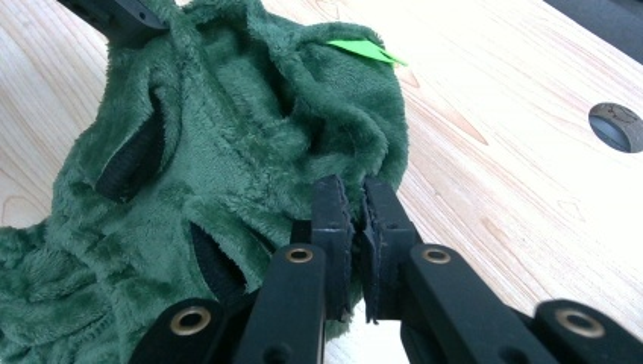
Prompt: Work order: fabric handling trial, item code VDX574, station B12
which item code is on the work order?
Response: The item code is VDX574.

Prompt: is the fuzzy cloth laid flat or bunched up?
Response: bunched up and wrinkled

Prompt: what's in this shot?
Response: A black gripper is over a fuzzy dark green fabric item with black trim and a bright green tag, on a pale wooden table.

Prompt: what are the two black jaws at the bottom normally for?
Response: gripping and picking things up

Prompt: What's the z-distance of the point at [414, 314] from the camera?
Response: The distance between the camera and the point at [414, 314] comes out to 6.9 cm.

